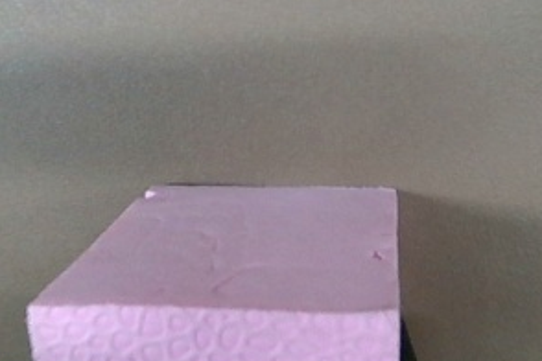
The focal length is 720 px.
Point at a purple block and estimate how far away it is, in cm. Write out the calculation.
Position in the image: (214, 345)
Endpoints: (33, 355), (398, 358)
Size in pixels = √((398 - 33)² + (358 - 355)²) = 365 px
Actual size ≈ 5.8 cm
Distance from the camera = focal length × actual size / size in pixels = 720 × 5.8 / 365 = 11.4 cm
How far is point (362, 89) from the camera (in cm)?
16.4
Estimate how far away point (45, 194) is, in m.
0.187
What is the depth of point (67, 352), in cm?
11.4
